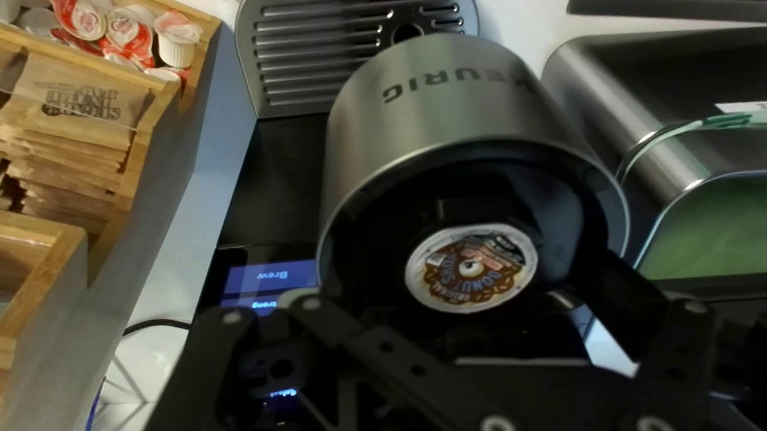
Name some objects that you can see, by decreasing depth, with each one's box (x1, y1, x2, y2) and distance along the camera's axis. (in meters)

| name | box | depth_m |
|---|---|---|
| coffee pod | [154, 11, 202, 68] | 0.347 |
| coffee pod | [16, 7, 60, 40] | 0.332 |
| brown sugar packet | [21, 204, 107, 235] | 0.278 |
| brown sugar packet | [20, 181, 114, 218] | 0.273 |
| wooden organizer box | [0, 0, 221, 283] | 0.272 |
| brown sugar packet | [7, 163, 116, 202] | 0.260 |
| brown sugar packet | [0, 140, 122, 182] | 0.258 |
| brown sugar packet | [9, 154, 121, 192] | 0.255 |
| brown sugar packet | [0, 53, 149, 150] | 0.244 |
| brown sugar packet | [0, 125, 126, 165] | 0.240 |
| coffee pod | [405, 223, 538, 314] | 0.172 |
| wooden organizer box | [0, 211, 87, 405] | 0.160 |
| stainless steel container | [318, 34, 629, 280] | 0.154 |
| silver Keurig coffee maker | [317, 34, 629, 316] | 0.150 |

